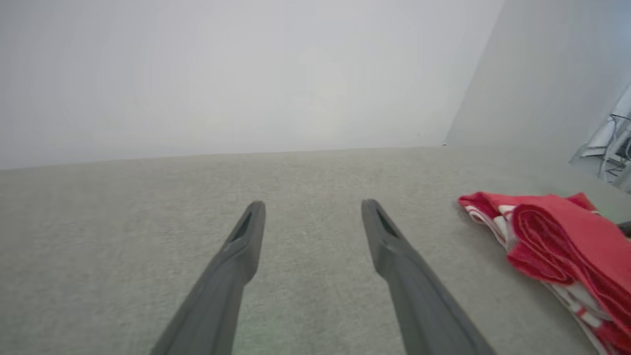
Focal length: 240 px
Query: quick q: point column 74, row 222 under 9 centimeters from the cam?
Result: No
Query: Determine whether the wall at column 246, row 74 or the garment at column 557, row 236 is closer to the camera.
Result: The garment
Query: what is distance of point column 415, row 102 to the camera
Use cm. No need to be exact.
Result: 62 centimeters
